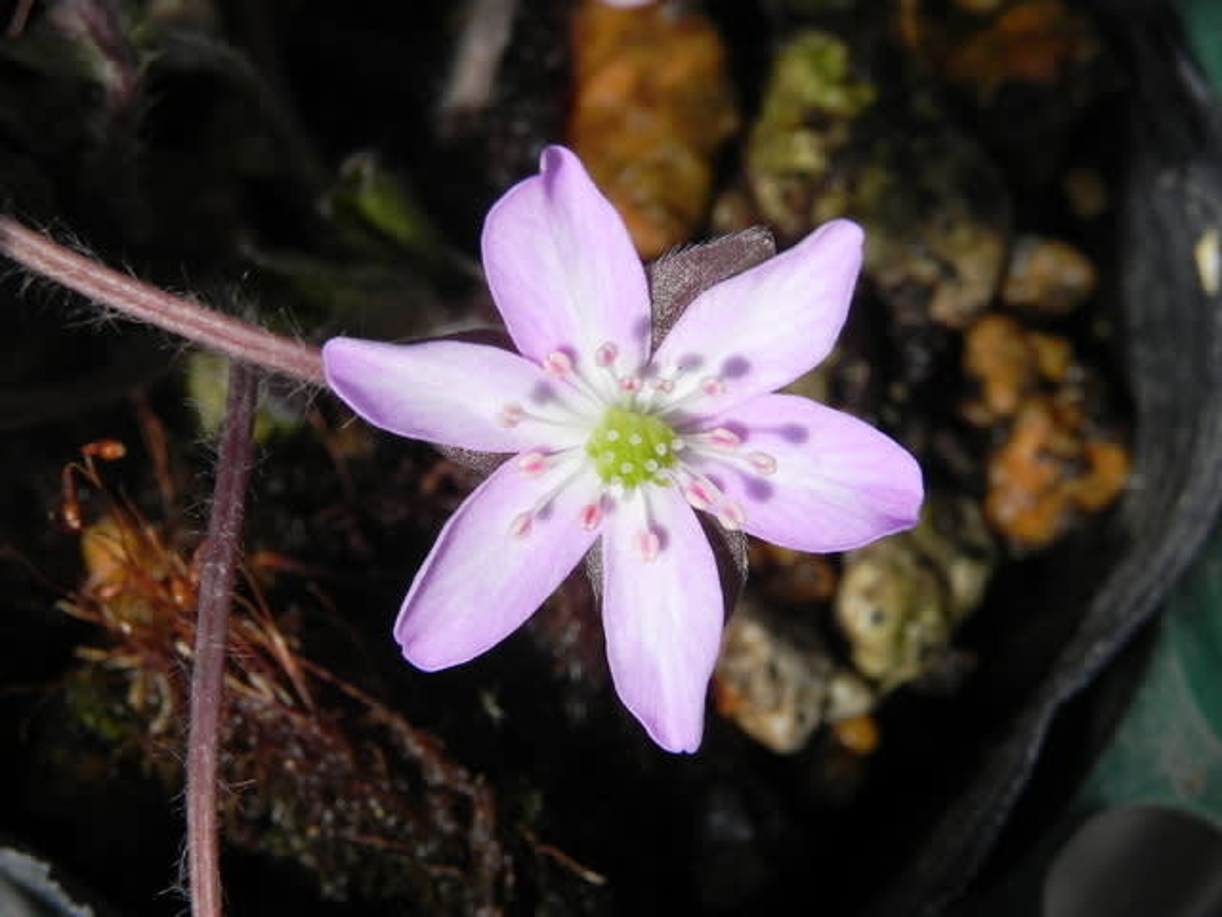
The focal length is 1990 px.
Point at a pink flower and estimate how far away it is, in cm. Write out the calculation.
Location: (627, 440)
Opposite edges: (363, 417), (890, 440)
Size in the image = √((890 − 363)² + (440 − 417)²) = 528 px
Physical size ≈ 2.1 cm
Depth = focal length × physical size ÷ size in the image = 1990 × 2.1 ÷ 528 = 7.9 cm
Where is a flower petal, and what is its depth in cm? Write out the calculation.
Location: (661, 616)
Opposite edges: (652, 490), (673, 749)
Size in the image = √((673 − 652)² + (749 − 490)²) = 260 px
Physical size ≈ 1.0 cm
Depth = focal length × physical size ÷ size in the image = 1990 × 1.0 ÷ 260 = 7.7 cm
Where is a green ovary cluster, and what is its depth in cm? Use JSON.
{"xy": [632, 447], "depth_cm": 8.2}
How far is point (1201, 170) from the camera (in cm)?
10.8
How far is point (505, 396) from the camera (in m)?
0.078
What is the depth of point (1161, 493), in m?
0.108
